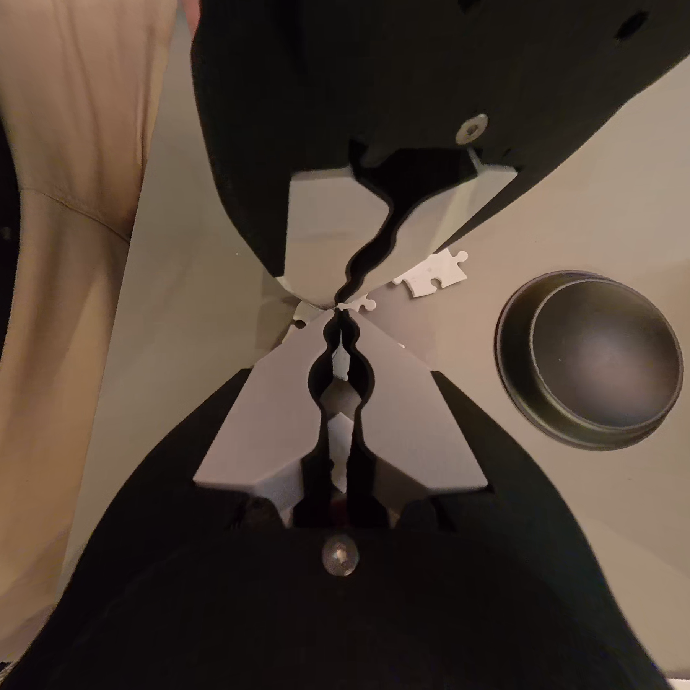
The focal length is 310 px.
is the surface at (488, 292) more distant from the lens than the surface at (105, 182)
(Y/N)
N
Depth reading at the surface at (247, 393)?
8.6 centimetres from the camera.
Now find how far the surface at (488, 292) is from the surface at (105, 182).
Roughly 25.6 centimetres.
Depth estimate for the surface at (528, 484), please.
The camera is 6.6 centimetres from the surface at (528, 484).
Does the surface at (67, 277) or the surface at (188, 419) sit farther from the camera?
The surface at (67, 277) is farther.
